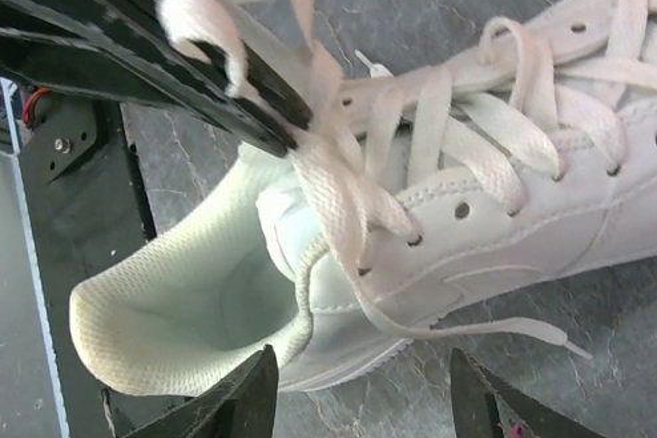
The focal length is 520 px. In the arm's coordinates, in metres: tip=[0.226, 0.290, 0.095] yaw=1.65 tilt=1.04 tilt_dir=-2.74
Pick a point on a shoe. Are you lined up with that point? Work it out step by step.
Shoe: pixel (616, 129)
Where the gripper would land, going straight down: (459, 358)
Error right in the image: about 0.069 m
Error up in the image: about 0.056 m
Image right, in the arm's axes = (cos(yaw), sin(yaw)) = (cos(1.65), sin(1.65)) = (-0.079, 0.997)
Image up, in the arm's axes = (-sin(yaw), cos(yaw)) = (-0.997, -0.079)
Move = error right * image right + error up * image up = 0.069 * (-0.079, 0.997) + 0.056 * (-0.997, -0.079) = (-0.061, 0.064) m
New position = tip + move = (0.226, 0.290) + (-0.061, 0.064) = (0.165, 0.354) m
Length of the move = sqrt((-0.061)^2 + 0.064^2) = 0.088 m
Lined up (within 0.02 m)? 0.088 >= 0.02, so no
